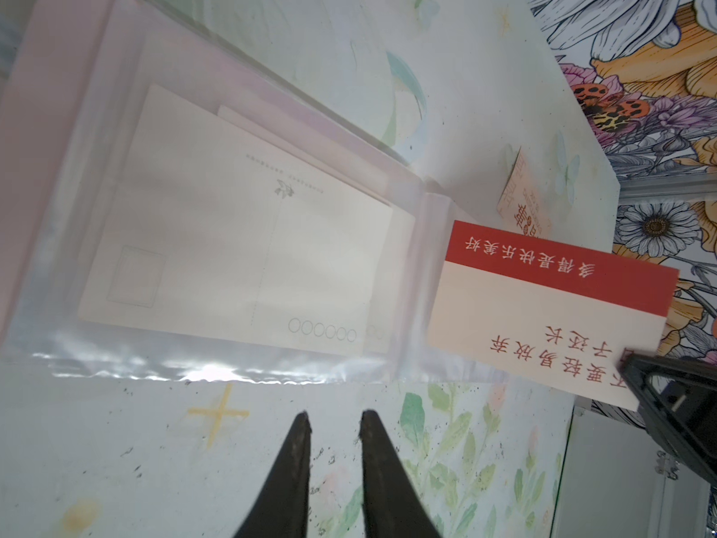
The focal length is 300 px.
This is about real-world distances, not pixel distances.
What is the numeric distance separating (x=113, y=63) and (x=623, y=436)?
75.1 cm

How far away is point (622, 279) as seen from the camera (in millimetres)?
215

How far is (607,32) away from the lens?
38.7 cm

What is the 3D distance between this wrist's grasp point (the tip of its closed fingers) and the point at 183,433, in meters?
0.100

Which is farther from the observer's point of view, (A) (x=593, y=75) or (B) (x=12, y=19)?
(A) (x=593, y=75)

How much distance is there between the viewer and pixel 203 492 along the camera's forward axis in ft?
0.511

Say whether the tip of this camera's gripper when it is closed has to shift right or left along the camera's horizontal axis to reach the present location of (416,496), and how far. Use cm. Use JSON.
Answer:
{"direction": "right", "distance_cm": 1.8}

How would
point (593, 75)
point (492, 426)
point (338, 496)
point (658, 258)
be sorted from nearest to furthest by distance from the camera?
point (338, 496) < point (492, 426) < point (593, 75) < point (658, 258)

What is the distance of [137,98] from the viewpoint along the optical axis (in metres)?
0.119

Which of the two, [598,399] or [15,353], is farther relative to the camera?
[598,399]

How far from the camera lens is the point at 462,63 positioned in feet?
0.921

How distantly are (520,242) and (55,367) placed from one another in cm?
27.0

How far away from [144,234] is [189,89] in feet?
0.214

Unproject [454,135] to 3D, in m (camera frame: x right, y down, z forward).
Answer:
(0.087, -0.115, 0.280)

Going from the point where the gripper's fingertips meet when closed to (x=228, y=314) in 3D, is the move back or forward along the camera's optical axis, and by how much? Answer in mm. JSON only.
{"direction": "forward", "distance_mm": 51}

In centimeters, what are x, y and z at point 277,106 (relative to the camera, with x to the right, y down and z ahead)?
(-4.4, -8.2, 15.8)

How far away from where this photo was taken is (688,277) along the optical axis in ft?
2.132

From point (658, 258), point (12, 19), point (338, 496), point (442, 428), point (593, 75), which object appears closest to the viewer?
point (12, 19)

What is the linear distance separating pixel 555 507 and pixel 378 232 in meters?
0.632

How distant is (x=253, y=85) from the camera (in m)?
0.151

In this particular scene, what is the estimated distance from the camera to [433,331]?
0.820 ft

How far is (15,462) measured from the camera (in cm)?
10.8

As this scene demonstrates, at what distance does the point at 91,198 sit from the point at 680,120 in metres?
0.765

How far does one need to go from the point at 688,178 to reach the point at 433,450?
77.1cm

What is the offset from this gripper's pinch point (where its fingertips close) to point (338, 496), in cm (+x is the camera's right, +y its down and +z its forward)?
(-0.9, 10.4, 12.3)

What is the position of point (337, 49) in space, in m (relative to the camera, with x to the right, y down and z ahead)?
(-0.014, -0.132, 0.190)

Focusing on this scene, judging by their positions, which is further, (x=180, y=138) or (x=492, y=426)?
(x=492, y=426)
